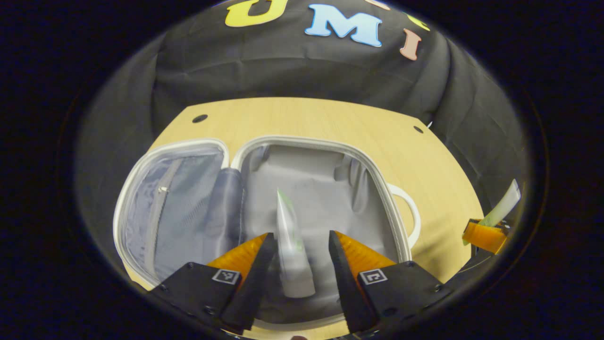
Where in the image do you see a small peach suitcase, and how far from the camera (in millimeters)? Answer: not in this picture
